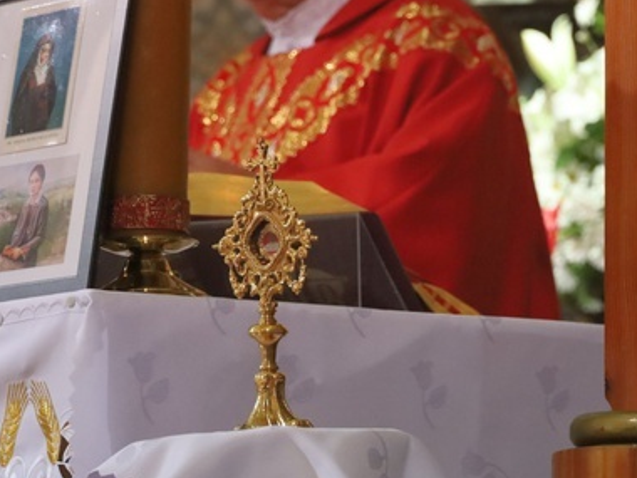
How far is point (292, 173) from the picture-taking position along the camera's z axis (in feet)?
24.9

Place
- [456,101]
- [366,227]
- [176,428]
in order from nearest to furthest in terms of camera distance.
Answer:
[176,428]
[366,227]
[456,101]

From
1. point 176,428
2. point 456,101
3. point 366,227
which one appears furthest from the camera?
point 456,101

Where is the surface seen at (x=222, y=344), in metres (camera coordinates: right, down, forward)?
(-0.09, 0.10, 4.19)

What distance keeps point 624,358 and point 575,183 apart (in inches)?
172

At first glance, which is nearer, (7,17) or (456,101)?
(7,17)

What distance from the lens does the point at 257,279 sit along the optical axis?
4101 mm

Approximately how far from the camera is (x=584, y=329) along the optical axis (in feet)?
16.2

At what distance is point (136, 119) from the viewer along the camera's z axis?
14.4 feet

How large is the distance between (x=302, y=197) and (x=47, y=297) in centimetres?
101

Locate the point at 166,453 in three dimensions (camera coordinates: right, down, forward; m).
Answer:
(-0.12, 0.18, 3.72)

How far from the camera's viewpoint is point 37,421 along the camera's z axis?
4.01 meters

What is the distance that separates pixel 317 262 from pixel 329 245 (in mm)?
41

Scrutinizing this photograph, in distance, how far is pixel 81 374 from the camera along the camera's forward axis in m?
3.93

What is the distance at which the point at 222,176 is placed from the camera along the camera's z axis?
5.26 metres

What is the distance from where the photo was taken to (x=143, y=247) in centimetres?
436

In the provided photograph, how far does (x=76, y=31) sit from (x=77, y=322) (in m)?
0.61

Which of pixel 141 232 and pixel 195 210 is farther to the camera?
pixel 195 210

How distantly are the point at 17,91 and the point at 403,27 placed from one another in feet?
12.0

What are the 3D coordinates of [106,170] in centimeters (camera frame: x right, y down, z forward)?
(-20, -6, 428)

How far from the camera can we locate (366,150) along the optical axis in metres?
7.87

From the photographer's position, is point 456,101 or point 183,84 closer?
point 183,84

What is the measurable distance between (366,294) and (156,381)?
0.90 m
